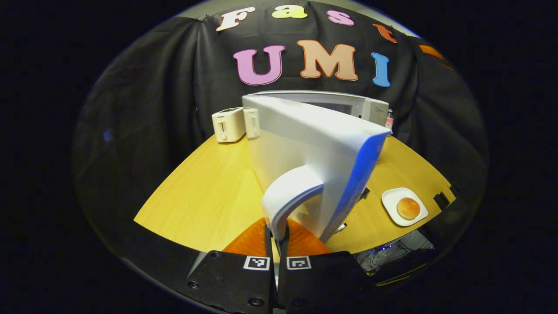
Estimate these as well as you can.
In the depth comparison of the spot at (160, 173) and the spot at (283, 232), the closer one is the spot at (283, 232).
The spot at (360, 78) lies at roughly 57.1 cm from the camera.
From the viewpoint of this photo, the spot at (310, 164) is 10.0 cm away.
Of the spot at (253, 184) and the spot at (336, 168), the one farther from the camera is the spot at (253, 184).
